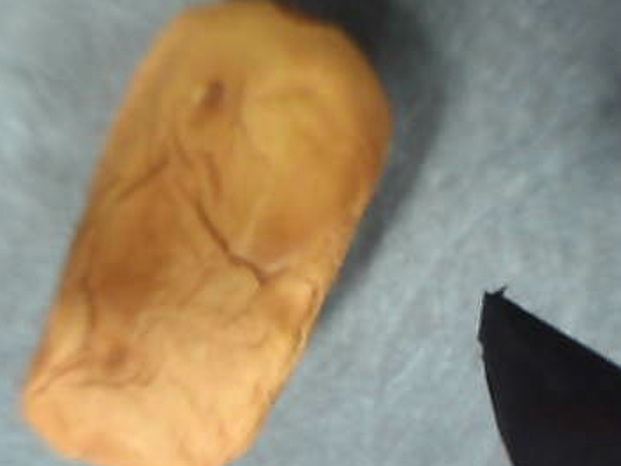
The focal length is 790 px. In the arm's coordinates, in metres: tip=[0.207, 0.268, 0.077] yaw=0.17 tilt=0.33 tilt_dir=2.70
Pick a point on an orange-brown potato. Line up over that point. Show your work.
Orange-brown potato: at (240, 170)
Where the gripper would land: (245, 315)
Error right in the image ≈ -0.002 m
Error up in the image ≈ 0.024 m
Image right, in the arm's axes = (cos(yaw), sin(yaw)) = (cos(0.17), sin(0.17)) = (0.986, 0.169)
Image up, in the arm's axes = (-sin(yaw), cos(yaw)) = (-0.169, 0.986)
Move = error right × image right + error up × image up = -0.002 × (0.986, 0.169) + 0.024 × (-0.169, 0.986) = (-0.006, 0.023) m
Target = tip + move = (0.207, 0.268) + (-0.006, 0.023) = (0.201, 0.291) m
Distance to move = √((-0.006)² + 0.023²) = 0.024 m
Lined up to begin with (within 0.02 m)? 0.024 ≥ 0.02, so no
